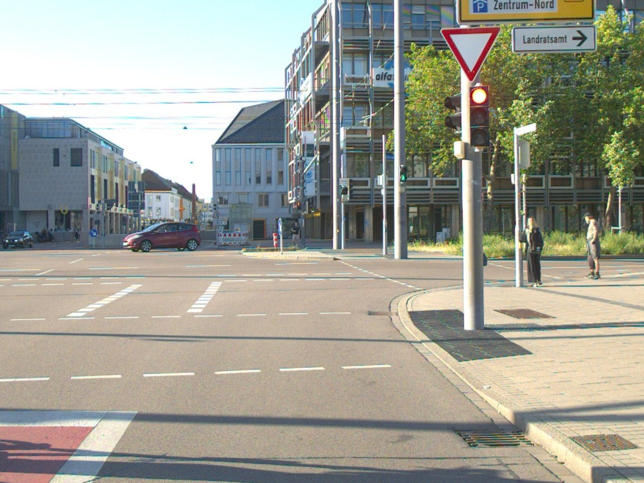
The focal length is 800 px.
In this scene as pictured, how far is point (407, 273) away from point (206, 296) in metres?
8.01

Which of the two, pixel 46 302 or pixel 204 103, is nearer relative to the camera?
pixel 46 302

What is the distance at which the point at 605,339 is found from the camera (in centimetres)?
991

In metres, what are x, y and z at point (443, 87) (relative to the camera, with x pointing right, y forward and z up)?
(8.51, 56.25, 10.34)

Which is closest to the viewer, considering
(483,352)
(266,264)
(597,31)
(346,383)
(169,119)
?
(346,383)

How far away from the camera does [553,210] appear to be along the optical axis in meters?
72.7

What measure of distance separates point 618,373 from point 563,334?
2.56 metres

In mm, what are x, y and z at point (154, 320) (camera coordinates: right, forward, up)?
(-2563, 12202, -1147)

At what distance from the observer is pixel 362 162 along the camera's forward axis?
72.6 meters

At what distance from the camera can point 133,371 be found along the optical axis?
8.19 meters

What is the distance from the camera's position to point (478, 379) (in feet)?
25.9

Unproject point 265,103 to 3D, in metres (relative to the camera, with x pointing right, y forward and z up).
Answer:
(-2.64, 37.25, 6.17)

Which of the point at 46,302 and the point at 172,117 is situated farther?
the point at 172,117

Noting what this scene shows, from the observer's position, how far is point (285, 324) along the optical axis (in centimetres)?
1189

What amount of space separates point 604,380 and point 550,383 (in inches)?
20.5

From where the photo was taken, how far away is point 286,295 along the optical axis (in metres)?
16.4

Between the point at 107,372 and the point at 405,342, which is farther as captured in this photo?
the point at 405,342

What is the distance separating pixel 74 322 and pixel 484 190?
5828cm

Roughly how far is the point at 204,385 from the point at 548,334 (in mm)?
5062

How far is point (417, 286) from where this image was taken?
62.6 feet

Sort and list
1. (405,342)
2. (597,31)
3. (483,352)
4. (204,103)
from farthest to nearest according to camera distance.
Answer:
(204,103), (597,31), (405,342), (483,352)

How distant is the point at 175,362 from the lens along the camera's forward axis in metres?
8.64

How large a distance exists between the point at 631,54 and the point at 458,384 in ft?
191
